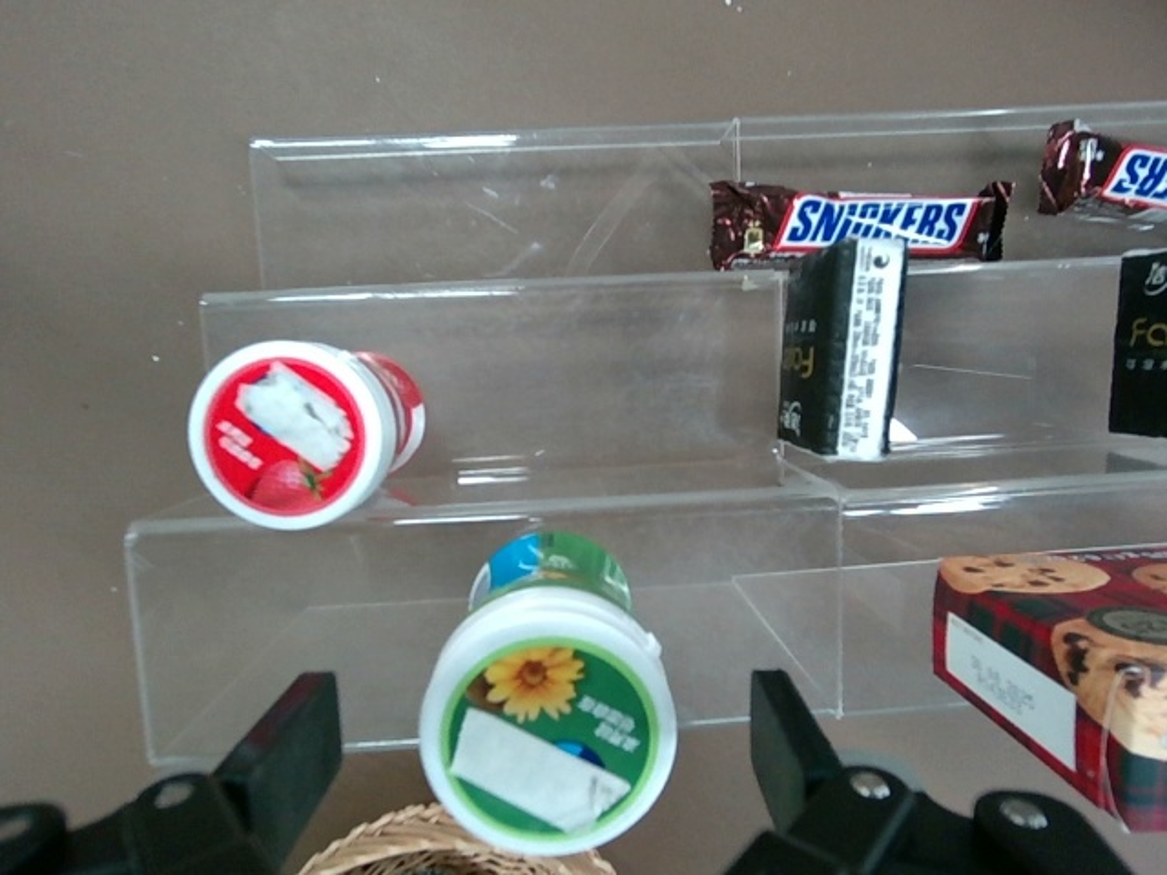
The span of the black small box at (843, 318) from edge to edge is 4.3 cm.
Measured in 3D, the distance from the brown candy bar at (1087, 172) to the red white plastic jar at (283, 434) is 37.1 cm.
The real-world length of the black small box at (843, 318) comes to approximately 7.1 cm.
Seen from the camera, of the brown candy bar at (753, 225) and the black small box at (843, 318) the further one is the brown candy bar.
